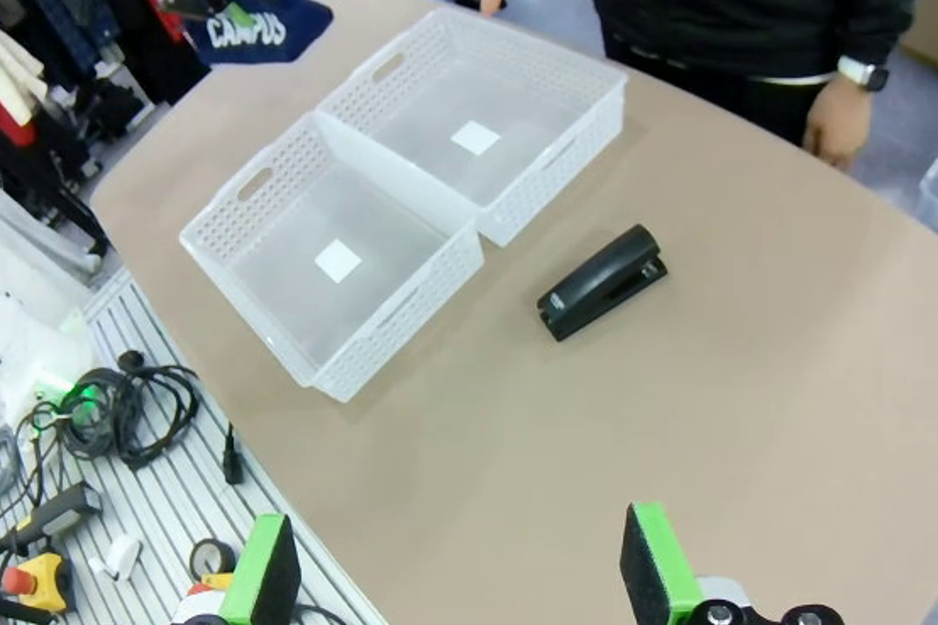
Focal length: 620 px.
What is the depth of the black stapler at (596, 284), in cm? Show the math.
True size ≈ 11.6 cm
Edges: (541, 319), (657, 246)
Size in the image = √((657 - 541)² + (319 - 246)²) = 137 px
Distance from the camera = focal length × true size / size in the image = 620 × 11.6 / 137 = 52.5 cm
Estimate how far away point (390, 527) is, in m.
0.503
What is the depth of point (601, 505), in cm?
45.9
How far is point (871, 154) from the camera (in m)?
1.467
